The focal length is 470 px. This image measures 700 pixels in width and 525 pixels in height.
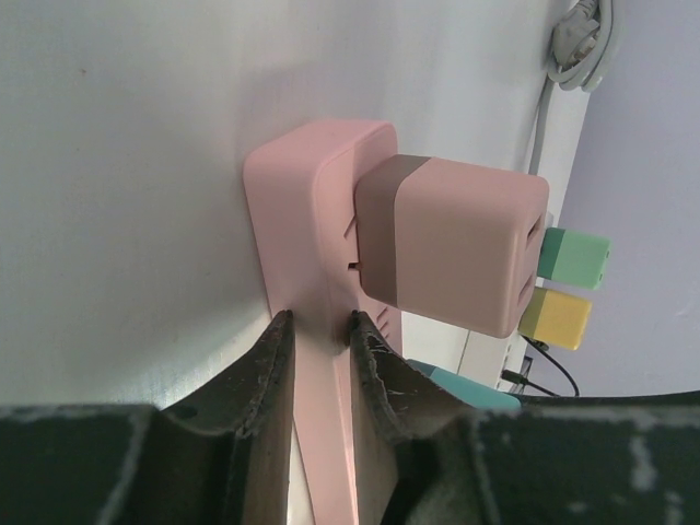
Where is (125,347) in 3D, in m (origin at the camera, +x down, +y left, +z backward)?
(0.020, 0.054, -0.110)

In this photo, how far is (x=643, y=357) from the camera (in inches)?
25.91

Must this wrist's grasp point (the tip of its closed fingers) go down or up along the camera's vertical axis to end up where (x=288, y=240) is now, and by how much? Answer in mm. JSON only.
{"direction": "up", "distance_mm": 24}

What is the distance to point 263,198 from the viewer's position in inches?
4.90

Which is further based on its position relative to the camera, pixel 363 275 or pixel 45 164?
pixel 363 275

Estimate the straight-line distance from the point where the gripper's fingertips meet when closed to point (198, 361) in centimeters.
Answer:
4.0

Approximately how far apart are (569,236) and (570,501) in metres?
0.378

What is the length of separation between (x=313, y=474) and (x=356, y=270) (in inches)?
3.85

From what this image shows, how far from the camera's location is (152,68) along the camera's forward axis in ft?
0.322

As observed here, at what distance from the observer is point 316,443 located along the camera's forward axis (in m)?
0.173

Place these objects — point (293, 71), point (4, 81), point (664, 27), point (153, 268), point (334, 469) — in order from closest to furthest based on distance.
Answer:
1. point (4, 81)
2. point (153, 268)
3. point (293, 71)
4. point (334, 469)
5. point (664, 27)

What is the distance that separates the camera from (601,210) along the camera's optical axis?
643 millimetres

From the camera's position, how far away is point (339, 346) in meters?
0.141

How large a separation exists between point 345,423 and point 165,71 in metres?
0.119

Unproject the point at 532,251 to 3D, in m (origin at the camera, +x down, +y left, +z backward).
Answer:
(-0.003, -0.046, -0.122)

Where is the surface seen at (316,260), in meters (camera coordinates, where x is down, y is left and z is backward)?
(0.000, 0.009, -0.125)

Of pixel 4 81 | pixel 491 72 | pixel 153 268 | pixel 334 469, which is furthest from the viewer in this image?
pixel 491 72

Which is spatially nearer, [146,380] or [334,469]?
[146,380]

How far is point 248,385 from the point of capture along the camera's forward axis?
0.086 meters

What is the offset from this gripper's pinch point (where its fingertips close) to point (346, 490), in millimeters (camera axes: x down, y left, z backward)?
(71, -7, -33)

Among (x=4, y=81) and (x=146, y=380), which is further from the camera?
(x=146, y=380)

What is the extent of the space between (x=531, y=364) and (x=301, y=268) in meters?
0.703

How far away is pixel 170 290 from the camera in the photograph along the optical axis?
0.117 metres

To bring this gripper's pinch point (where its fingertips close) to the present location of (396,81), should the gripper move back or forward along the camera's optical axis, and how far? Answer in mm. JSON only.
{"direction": "forward", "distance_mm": 37}

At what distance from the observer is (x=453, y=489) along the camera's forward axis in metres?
0.036

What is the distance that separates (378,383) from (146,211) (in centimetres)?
6.5

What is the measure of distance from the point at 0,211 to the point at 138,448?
0.236 feet
